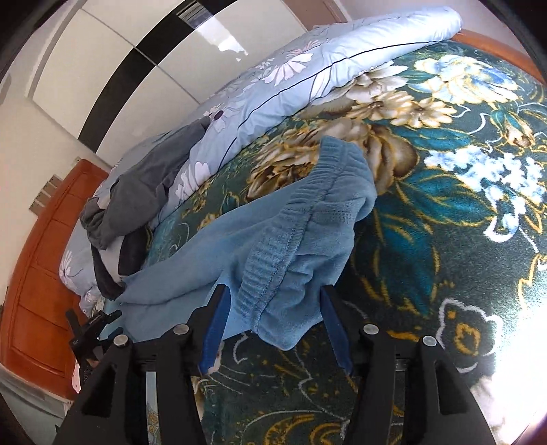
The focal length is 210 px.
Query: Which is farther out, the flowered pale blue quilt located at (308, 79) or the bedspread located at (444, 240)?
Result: My answer is the flowered pale blue quilt.
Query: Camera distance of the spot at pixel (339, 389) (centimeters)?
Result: 10.9 centimeters.
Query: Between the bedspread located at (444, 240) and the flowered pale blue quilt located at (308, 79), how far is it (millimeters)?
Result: Looks like 324 millimeters.
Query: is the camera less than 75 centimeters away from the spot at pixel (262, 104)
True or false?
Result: True
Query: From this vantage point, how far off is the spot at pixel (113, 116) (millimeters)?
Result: 1165 millimeters or so.
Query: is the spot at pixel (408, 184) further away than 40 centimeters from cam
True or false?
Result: False
